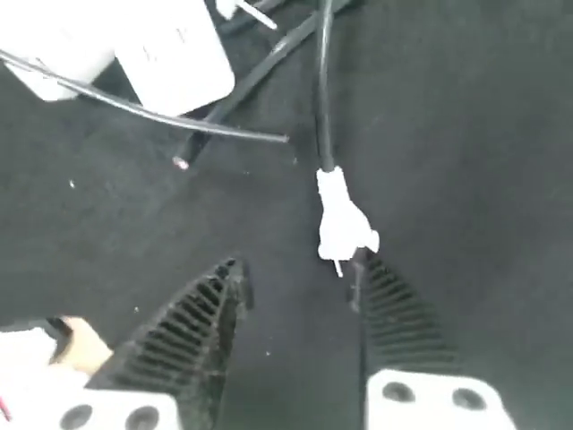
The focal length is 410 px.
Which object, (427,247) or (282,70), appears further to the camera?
(427,247)

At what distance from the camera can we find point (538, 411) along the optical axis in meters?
0.235

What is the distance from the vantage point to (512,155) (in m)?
0.180

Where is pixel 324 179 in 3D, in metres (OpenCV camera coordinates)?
(0.018, -0.012, 0.163)

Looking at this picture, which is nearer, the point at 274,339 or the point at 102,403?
the point at 102,403

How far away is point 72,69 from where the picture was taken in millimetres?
130

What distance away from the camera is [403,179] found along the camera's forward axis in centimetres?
17.6

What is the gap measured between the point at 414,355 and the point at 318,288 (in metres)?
0.101

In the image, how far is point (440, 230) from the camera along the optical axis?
0.187 m

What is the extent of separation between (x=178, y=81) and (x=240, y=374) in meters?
0.137

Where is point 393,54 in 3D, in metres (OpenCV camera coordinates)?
(0.044, -0.060, 0.159)

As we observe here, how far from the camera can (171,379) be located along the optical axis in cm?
8.3

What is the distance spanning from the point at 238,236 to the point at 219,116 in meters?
0.051

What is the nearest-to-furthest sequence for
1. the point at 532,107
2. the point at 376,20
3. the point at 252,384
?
the point at 376,20 < the point at 532,107 < the point at 252,384

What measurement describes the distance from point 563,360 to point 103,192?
0.252 m

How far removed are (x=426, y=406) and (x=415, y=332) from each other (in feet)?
0.072

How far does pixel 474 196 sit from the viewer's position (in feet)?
0.603

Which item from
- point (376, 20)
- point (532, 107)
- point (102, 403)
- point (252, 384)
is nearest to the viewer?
point (102, 403)

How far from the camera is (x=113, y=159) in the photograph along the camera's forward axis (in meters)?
0.156

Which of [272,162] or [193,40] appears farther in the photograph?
[272,162]

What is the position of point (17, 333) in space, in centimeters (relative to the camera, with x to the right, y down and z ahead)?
(-11.1, 5.3, 17.2)

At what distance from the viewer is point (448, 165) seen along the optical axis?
17.7 cm
